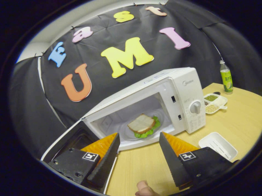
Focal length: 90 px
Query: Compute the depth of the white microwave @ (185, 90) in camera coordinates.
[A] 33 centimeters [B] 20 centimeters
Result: B
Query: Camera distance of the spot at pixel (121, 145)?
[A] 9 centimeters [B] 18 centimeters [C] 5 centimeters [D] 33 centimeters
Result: D
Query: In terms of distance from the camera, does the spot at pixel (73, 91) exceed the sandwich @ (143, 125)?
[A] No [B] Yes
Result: B
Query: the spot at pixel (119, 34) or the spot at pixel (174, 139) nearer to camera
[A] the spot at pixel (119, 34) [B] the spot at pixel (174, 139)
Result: B
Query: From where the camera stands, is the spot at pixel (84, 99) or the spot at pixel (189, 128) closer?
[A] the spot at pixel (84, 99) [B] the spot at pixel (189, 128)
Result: B
